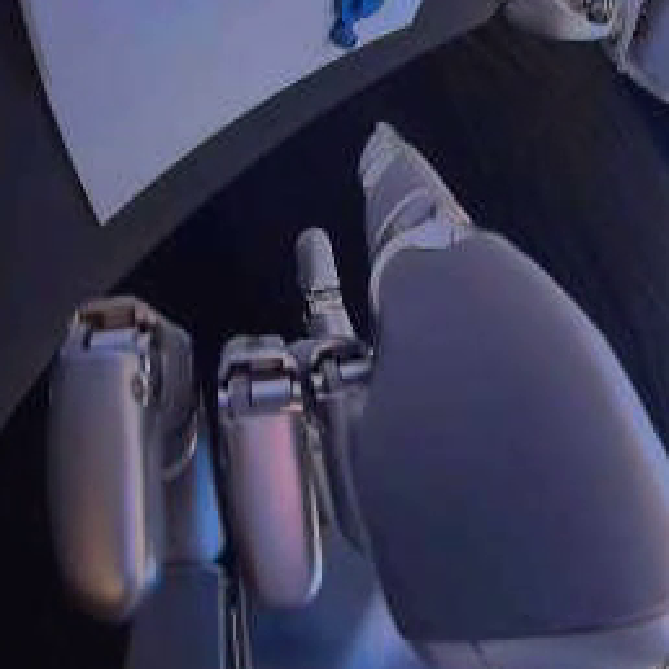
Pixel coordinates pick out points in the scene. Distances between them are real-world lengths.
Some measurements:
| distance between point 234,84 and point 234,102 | 1.9 cm |
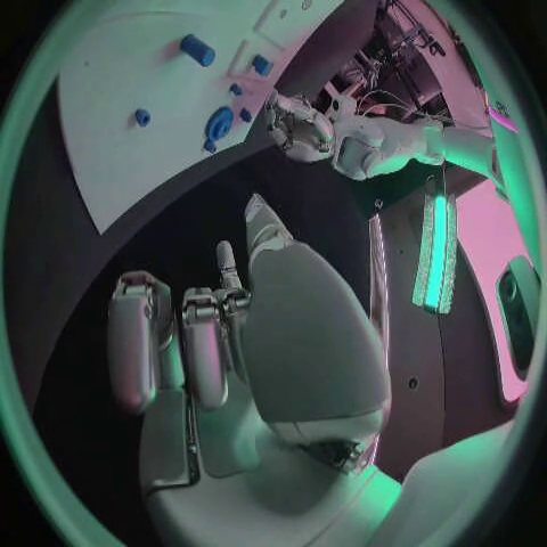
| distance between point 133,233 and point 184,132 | 19.4 cm |
